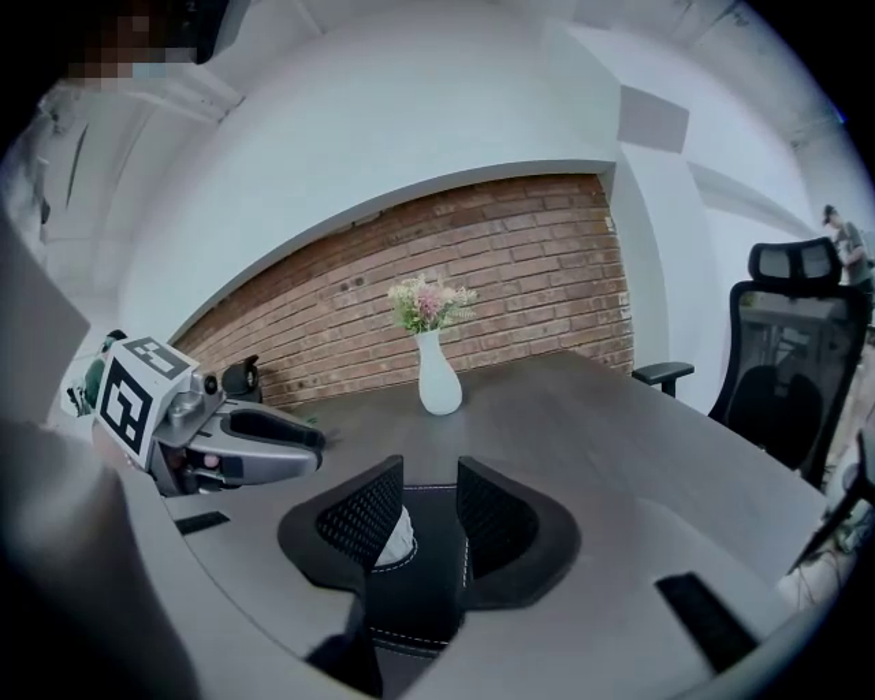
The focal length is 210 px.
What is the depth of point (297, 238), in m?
0.640
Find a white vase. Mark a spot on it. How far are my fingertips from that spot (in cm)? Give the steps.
Where the fingertips would meet: at (422, 451), depth ≈ 10.7 cm
White vase: at (439, 383), depth ≈ 48.0 cm
Forward = object depth − fingertip depth = 48.0 − 10.7 = 37.3 cm
Right of the fingertips ≈ 1.8 cm
Down from the fingertips ≈ 1.6 cm
Straight-line distance = √(forward² + right² + down²) = √(37.3² + 1.8² + 1.6²) = 37.4 cm
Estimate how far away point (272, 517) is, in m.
0.240
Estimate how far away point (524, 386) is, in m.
0.531
